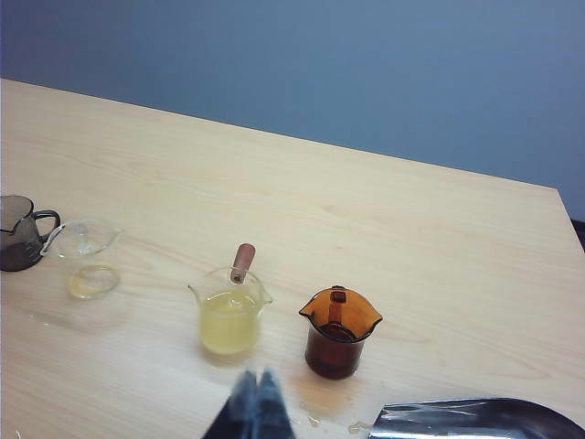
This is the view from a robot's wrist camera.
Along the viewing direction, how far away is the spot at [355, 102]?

696 millimetres

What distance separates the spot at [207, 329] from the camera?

385 millimetres

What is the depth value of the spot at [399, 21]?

616 millimetres

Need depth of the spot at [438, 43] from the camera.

621 millimetres

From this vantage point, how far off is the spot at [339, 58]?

661 millimetres

